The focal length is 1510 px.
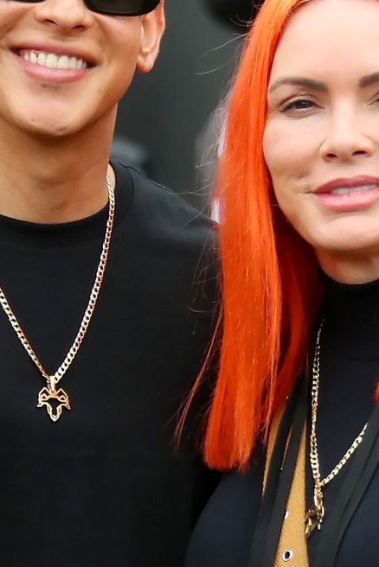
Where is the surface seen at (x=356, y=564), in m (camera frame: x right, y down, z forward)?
(0.25, 0.43, 2.29)

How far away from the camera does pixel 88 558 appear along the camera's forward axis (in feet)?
8.62

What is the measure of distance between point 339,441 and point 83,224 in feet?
2.25

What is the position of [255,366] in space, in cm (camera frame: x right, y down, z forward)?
(12, 15, 266)

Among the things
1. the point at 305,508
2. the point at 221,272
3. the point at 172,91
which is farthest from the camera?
the point at 172,91

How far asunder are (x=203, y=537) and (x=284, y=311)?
0.43m

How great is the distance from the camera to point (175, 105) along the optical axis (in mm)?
6387

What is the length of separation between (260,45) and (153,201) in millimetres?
527

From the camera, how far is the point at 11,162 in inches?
110

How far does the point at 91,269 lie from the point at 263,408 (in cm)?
43

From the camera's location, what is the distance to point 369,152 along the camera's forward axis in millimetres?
2454

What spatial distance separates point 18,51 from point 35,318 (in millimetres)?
489

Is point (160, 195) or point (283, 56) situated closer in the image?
point (283, 56)

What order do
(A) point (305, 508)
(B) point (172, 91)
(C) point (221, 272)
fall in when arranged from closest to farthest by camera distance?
(A) point (305, 508), (C) point (221, 272), (B) point (172, 91)

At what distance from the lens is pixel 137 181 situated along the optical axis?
3055mm

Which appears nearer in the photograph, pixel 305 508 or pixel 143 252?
pixel 305 508

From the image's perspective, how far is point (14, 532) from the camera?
259cm

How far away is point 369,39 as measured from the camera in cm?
248

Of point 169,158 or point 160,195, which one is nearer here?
point 160,195

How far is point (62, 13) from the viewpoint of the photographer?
2719 millimetres

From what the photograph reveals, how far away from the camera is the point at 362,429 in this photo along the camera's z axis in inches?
96.7

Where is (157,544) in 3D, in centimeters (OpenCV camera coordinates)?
(-6, 47, 269)

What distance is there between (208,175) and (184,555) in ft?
3.91
